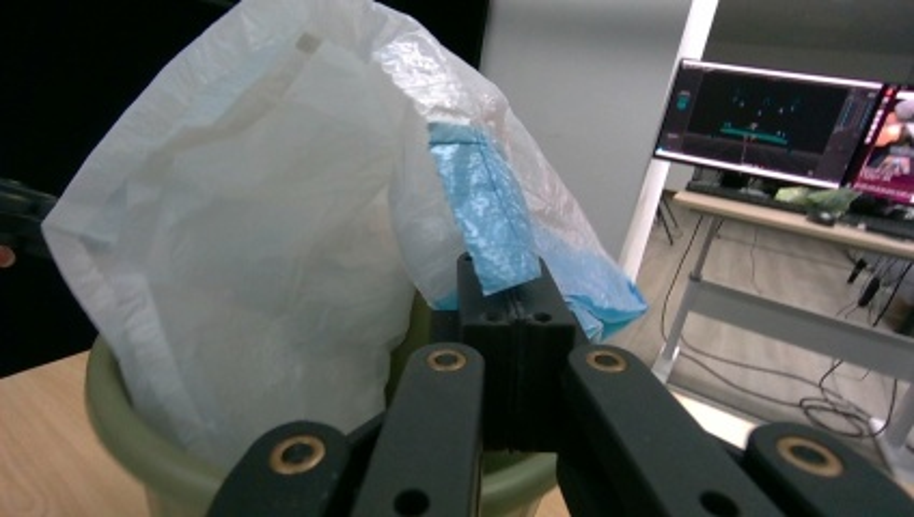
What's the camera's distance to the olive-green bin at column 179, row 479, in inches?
5.1 in
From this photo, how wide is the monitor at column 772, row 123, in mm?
341 mm
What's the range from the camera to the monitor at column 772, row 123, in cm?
159.3 cm
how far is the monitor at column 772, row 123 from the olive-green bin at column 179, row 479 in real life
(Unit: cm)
194.0 cm
